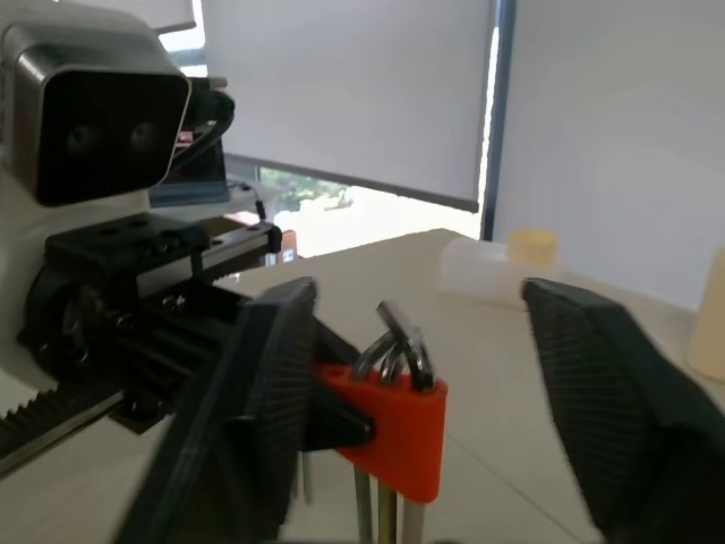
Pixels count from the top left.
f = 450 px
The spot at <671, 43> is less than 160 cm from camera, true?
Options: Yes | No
Yes
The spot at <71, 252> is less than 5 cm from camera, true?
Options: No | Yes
No
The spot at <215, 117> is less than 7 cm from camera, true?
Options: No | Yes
No
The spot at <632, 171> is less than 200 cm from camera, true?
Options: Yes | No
Yes
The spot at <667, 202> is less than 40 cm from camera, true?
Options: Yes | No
No
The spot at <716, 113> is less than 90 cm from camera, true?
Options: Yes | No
Yes
